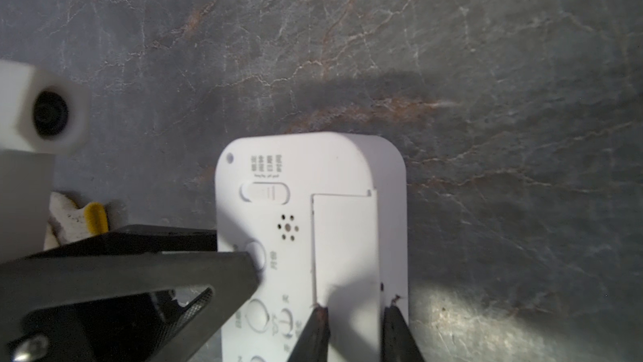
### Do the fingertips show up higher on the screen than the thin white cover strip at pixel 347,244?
no

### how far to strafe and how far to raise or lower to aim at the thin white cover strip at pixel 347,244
0.1 in to the left, then 1.0 in up

